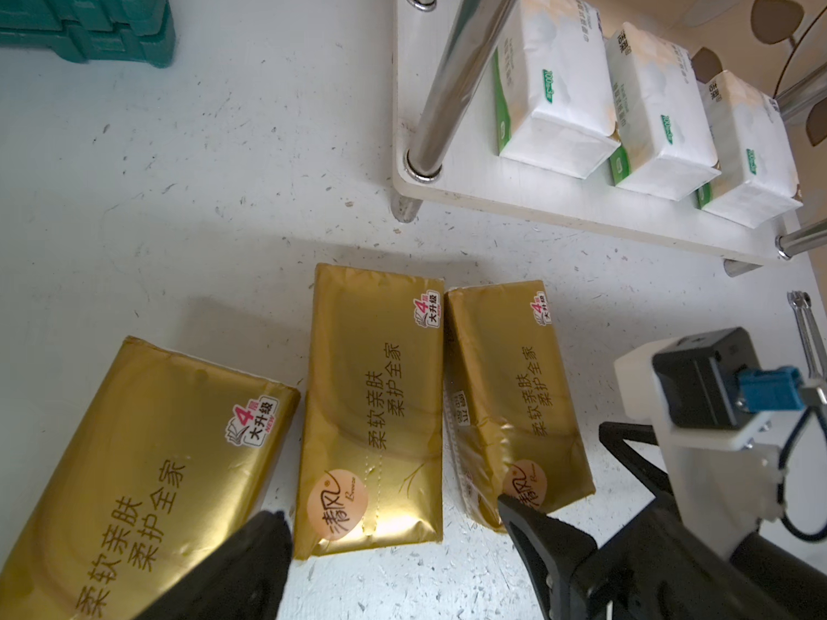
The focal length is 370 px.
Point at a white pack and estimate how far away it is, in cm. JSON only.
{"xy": [554, 108], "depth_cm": 26.5}
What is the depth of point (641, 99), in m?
0.321
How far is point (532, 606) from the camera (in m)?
0.292
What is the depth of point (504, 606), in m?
0.284
